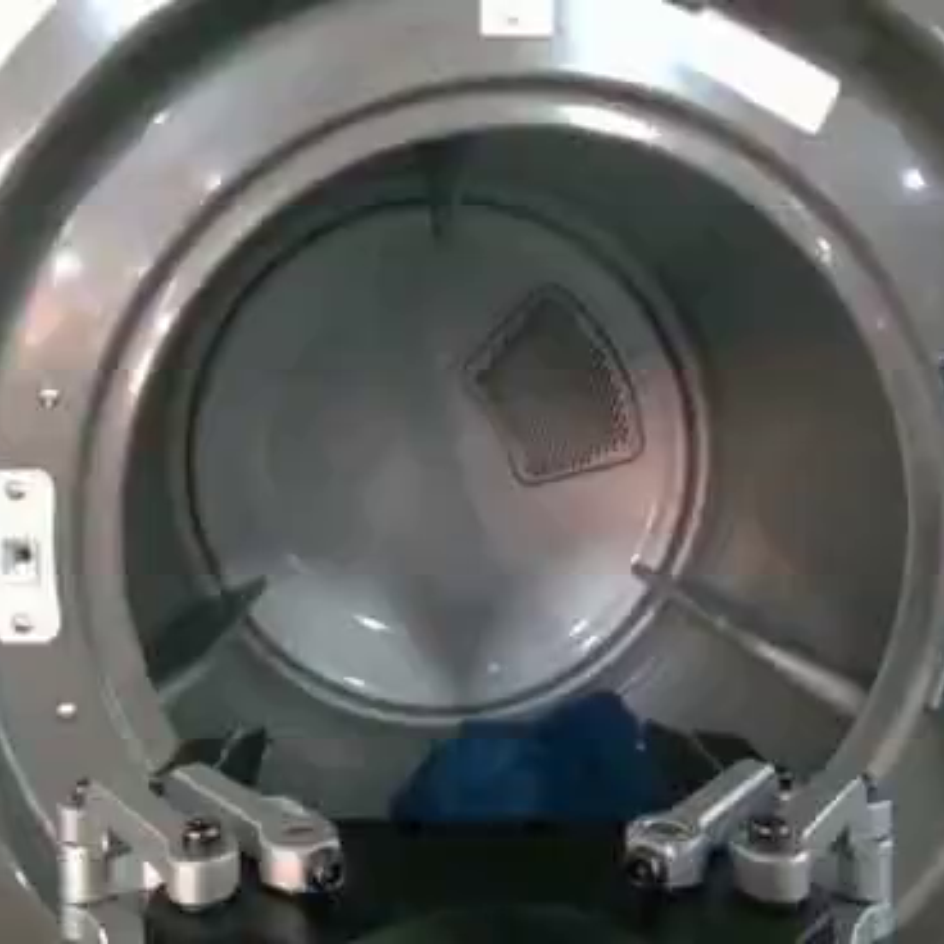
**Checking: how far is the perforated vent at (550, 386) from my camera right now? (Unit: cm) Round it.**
About 15 centimetres.

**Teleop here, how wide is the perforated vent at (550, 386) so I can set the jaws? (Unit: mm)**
About 24 millimetres.

